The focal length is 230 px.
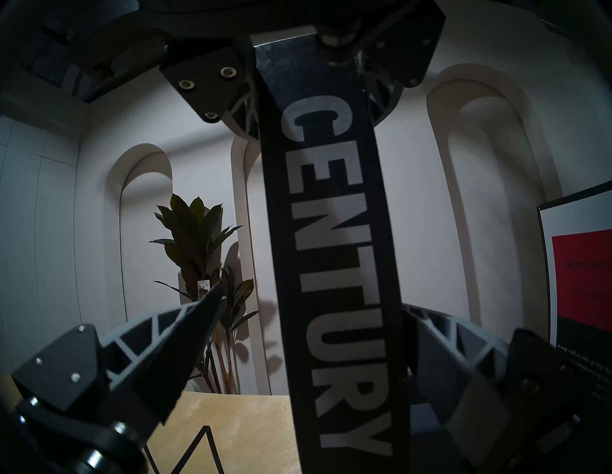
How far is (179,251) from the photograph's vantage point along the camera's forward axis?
1.27 m

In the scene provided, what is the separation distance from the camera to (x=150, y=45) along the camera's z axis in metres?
1.88

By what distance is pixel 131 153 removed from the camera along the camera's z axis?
1.83m

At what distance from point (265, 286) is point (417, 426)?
4.682 feet

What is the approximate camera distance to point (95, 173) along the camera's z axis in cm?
182.9

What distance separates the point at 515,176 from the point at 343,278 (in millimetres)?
1919

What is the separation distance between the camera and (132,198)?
1.95 m

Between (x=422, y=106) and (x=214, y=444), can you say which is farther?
(x=422, y=106)

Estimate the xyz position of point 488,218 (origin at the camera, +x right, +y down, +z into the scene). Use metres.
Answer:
(1.190, -0.118, 1.357)

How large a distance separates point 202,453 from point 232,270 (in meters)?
1.15

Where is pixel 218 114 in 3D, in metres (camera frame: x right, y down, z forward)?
(-0.039, -0.057, 0.101)

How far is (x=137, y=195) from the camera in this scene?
1935mm

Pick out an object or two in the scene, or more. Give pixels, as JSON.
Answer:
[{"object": "CENTURY book", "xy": [334, 251]}]

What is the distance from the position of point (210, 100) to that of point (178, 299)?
197.5cm

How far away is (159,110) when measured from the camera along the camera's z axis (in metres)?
1.74

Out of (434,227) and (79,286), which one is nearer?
(434,227)

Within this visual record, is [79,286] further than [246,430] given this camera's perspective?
Yes

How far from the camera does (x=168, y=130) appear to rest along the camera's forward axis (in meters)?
1.69
